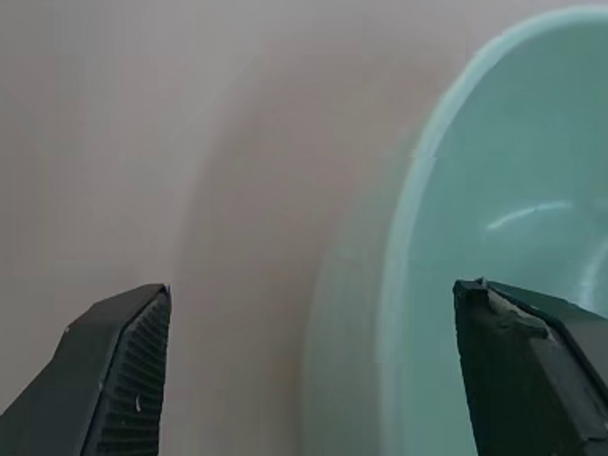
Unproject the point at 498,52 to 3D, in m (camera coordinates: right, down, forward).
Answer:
(0.032, -0.029, 0.108)

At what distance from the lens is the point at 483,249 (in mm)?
158

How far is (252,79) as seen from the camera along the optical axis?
0.15 meters

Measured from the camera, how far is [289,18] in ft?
0.52

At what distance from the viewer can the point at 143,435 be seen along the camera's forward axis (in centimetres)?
7.9

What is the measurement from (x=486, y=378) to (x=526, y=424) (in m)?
0.01

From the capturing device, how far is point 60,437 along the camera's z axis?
2.41 inches

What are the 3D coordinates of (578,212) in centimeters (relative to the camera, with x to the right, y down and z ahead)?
(6.9, -0.4, 16.5)

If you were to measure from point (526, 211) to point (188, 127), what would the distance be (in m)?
0.08

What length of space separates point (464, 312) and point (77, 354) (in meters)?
0.06

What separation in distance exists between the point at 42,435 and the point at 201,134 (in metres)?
0.09

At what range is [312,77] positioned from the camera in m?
0.16

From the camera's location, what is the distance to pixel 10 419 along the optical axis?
6.3 cm

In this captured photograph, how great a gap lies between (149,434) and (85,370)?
0.02 metres

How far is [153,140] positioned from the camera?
0.13 m

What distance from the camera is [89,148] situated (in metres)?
0.12

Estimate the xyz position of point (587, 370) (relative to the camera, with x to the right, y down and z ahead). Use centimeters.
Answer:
(3.1, 1.6, 7.1)
